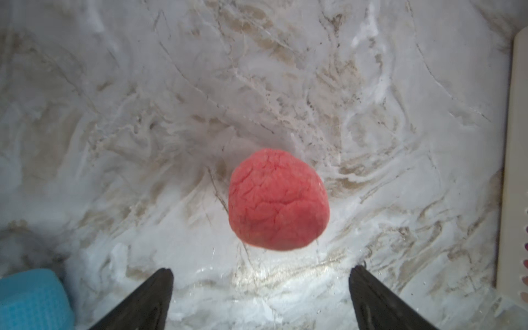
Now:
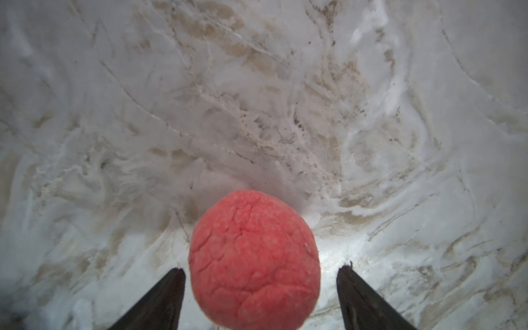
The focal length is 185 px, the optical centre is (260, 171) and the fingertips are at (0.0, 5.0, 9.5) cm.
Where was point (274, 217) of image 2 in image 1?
[297, 163]
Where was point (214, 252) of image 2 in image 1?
[255, 180]
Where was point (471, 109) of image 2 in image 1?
[437, 104]
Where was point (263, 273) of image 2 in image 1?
[294, 191]
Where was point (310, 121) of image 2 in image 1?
[318, 103]
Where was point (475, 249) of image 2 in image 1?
[440, 215]
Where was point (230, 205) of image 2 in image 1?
[263, 154]
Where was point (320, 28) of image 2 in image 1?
[329, 33]
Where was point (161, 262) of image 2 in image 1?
[192, 213]
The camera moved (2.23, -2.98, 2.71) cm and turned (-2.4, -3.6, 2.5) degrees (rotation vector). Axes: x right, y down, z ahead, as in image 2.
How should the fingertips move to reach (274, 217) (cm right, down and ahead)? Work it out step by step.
In image 1: (297, 163)
Lens distortion: small
With the camera's turn undone = (297, 163) rotated by (2.4, 3.6, -2.5) degrees = (309, 153)
Parallax in y = 153 - 217 = -64 px
Pixels from centre = 153 - 171 = -18 px
Depth = (focal length * move down - pixels from centre * move ahead) / parallax = (185 * (-2.98) - (-18) * 2.71) / (-64) = (-551.3 - (-48.78)) / (-64) = -502.52 / (-64) = 7.9 cm
Right of the camera: about 0.6 cm
Down from the camera: about 1.8 cm
From the fingertips = (right, down, depth) - fingertips = (0.6, 1.8, 7.9) - (0.0, 5.0, 9.5) = (0.6, -3.2, -1.6) cm
Between the fingers? no
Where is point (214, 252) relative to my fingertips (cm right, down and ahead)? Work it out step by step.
In image 1: (255, 180)
Lens distortion: small
With the camera's turn undone = (255, 180) rotated by (2.4, 3.6, -2.5) degrees = (267, 172)
Parallax in y = 172 - 252 = -80 px
Pixels from centre = 172 - 171 = 1 px
Depth = (focal length * move down - pixels from centre * move ahead) / parallax = (185 * (-2.98) - 1 * 2.71) / (-80) = (-551.3 - 2.71) / (-80) = -554.01 / (-80) = 6.9 cm
Right of the camera: about -1.7 cm
Down from the camera: about 2.8 cm
From the fingertips = (right, down, depth) - fingertips = (-1.7, 2.8, 6.9) - (0.0, 5.0, 9.5) = (-1.7, -2.2, -2.6) cm
Between the fingers? no
